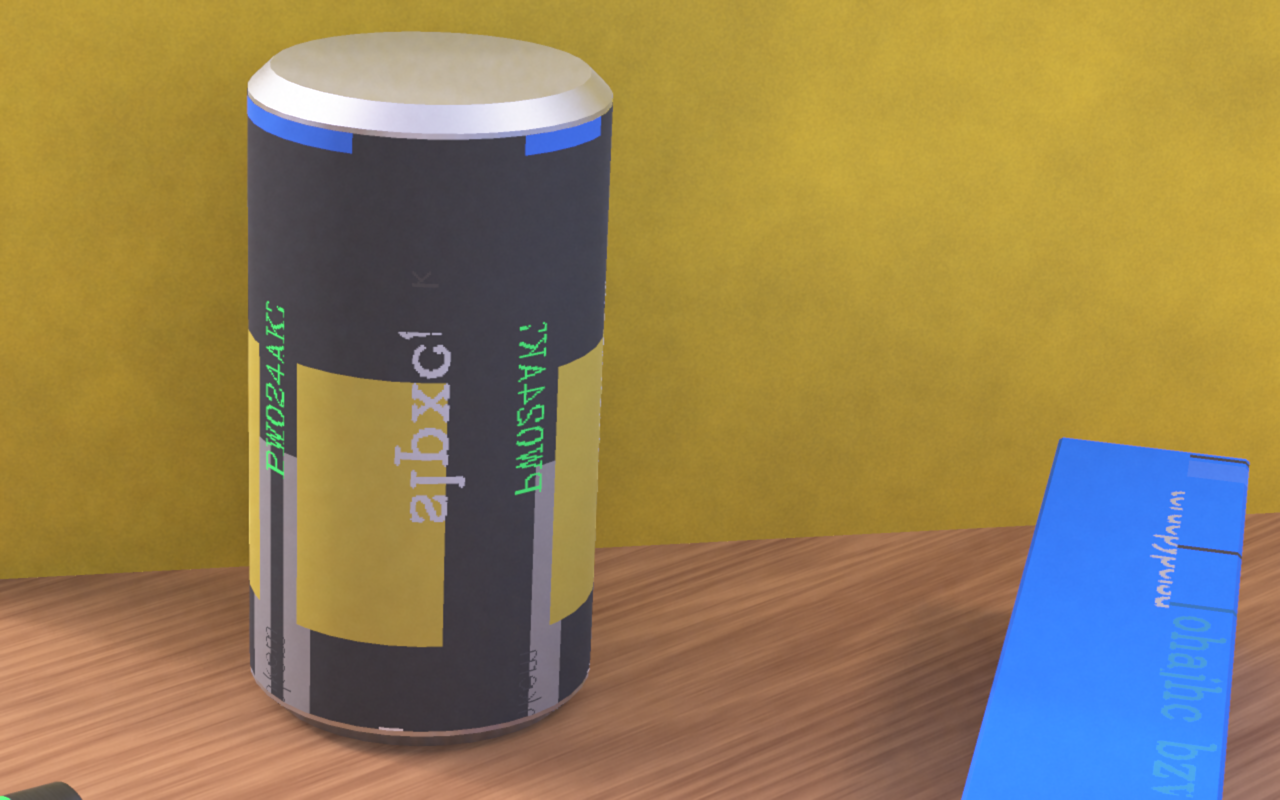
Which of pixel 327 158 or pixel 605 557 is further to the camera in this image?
pixel 605 557

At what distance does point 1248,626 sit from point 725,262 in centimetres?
13.4

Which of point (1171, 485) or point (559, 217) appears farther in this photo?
point (1171, 485)

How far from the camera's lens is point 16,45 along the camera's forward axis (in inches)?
21.49

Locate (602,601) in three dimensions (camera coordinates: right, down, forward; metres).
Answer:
(-0.008, 0.042, 0.585)

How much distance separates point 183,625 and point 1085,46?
22.6 centimetres

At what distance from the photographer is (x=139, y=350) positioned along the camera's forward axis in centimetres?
57.3

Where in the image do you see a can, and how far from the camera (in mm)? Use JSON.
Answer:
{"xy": [424, 380], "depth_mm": 490}

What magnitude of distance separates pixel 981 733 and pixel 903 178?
18.5cm

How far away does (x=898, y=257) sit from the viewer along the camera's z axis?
60.5 cm

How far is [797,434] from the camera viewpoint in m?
0.614

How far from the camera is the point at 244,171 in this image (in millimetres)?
565

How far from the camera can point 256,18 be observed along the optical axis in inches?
21.85

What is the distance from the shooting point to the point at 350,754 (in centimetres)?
51.5

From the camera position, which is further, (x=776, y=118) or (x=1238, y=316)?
(x=1238, y=316)

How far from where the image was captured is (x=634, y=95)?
1.898 feet

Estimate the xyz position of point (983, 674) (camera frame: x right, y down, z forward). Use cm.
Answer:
(6.9, 5.5, 55.9)

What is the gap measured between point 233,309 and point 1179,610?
8.05 inches
